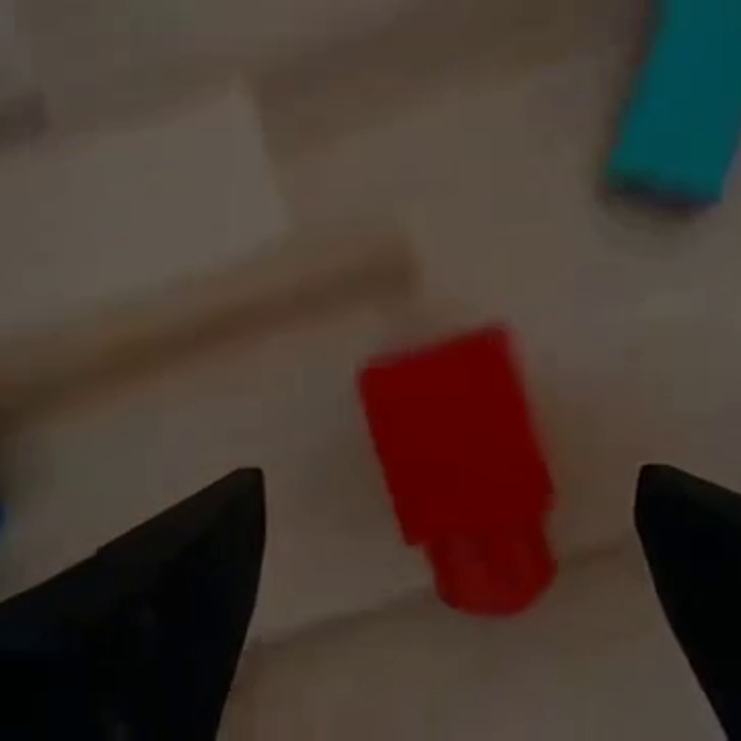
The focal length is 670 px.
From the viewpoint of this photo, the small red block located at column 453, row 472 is 131 millimeters away.
